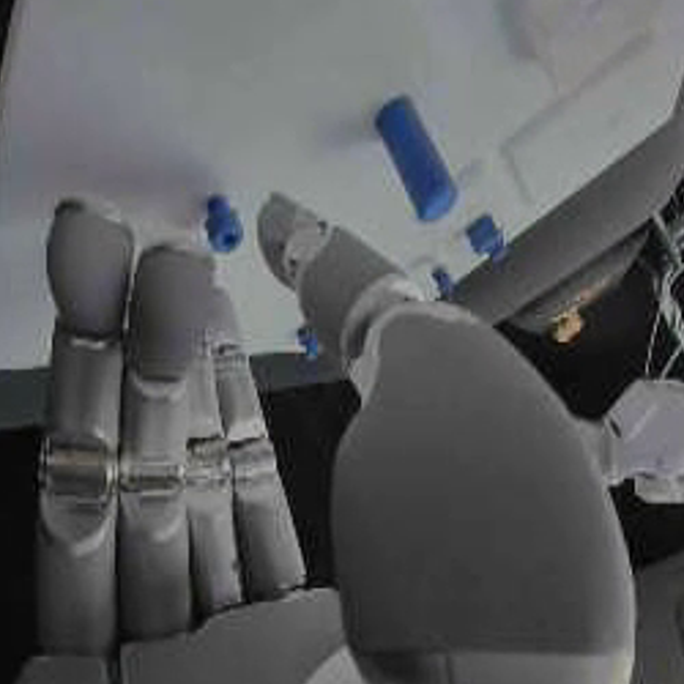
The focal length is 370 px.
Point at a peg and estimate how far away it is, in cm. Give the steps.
Position in the image: (411, 154)
Opposite edges: (389, 102), (442, 213)
Size in the image = sqrt((442 - 389)^2 + (213 - 102)^2) = 123 px
Physical size: about 4.0 cm
Distance = focal length * physical size / size in the image = 370 * 4.0 / 123 = 12.0 cm
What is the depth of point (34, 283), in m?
0.12
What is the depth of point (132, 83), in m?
0.08
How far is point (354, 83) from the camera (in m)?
0.12
